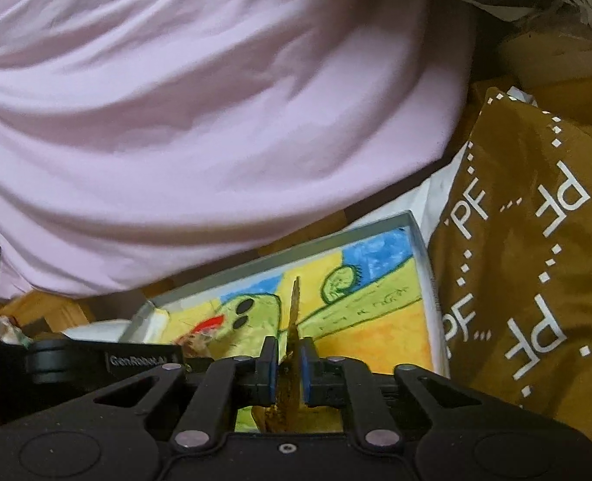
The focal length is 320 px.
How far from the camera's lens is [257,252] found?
382 millimetres

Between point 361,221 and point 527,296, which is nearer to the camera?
point 527,296

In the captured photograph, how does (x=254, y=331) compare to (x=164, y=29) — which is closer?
(x=254, y=331)

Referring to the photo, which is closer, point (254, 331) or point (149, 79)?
point (254, 331)

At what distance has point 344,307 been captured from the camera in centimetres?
25.5

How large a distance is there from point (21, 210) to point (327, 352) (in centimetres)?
52.5

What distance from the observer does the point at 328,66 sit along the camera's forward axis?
35.6 cm

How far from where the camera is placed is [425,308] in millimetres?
205

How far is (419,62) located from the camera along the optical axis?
323mm

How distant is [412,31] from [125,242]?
1.444 feet

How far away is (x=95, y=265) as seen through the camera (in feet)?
1.300

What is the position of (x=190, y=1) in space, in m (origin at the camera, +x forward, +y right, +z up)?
(0.348, -0.143, 0.339)

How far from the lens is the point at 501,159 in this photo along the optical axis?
0.161m

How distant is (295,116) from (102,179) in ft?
0.864

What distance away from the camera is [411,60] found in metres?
0.319

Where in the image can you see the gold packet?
(293,358)

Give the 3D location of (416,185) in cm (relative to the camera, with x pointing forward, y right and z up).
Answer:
(34.0, 13.2, 6.2)

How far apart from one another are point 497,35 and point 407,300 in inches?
13.84
